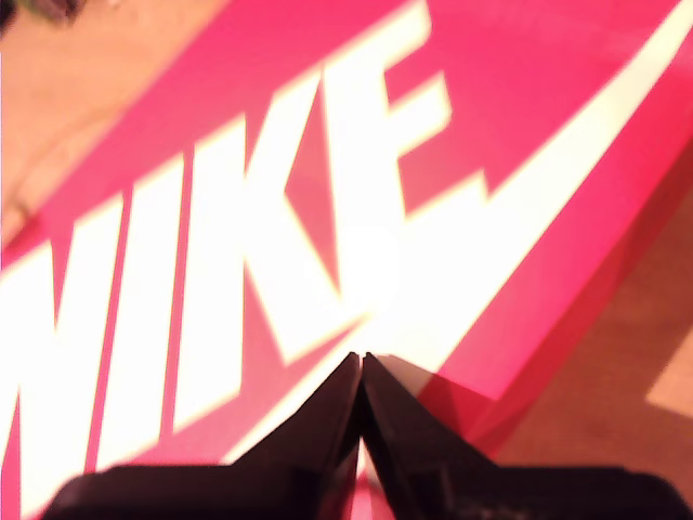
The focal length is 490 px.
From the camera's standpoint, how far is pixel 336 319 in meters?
0.156

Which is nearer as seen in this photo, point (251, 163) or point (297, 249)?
point (297, 249)

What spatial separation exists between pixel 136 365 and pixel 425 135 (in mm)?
139

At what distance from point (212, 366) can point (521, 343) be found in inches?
4.10

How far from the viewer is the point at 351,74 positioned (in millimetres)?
198

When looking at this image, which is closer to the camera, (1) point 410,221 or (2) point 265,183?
(1) point 410,221

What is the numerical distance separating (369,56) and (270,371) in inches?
5.02

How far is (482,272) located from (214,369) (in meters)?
0.097

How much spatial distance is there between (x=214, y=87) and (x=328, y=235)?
118mm

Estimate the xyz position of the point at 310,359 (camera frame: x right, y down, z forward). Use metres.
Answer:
(-0.013, 0.031, 0.154)

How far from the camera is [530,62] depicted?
15.9cm

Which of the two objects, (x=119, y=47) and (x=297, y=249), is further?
(x=119, y=47)

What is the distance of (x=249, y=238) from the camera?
0.620ft

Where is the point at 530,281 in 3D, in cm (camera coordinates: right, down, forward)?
(4.7, 0.6, 13.2)

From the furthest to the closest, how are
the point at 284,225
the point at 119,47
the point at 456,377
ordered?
the point at 119,47, the point at 284,225, the point at 456,377

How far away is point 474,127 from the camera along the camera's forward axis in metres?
0.160

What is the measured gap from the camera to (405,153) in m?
0.170

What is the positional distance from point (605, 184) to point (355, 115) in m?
0.094

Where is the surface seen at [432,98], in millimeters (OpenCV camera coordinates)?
(28, -57, 173)

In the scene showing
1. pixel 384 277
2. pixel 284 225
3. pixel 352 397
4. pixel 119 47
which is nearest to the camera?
pixel 352 397

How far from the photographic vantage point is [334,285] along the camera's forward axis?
0.529ft

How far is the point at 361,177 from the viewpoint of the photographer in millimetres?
175

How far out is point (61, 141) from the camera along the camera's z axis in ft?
1.532
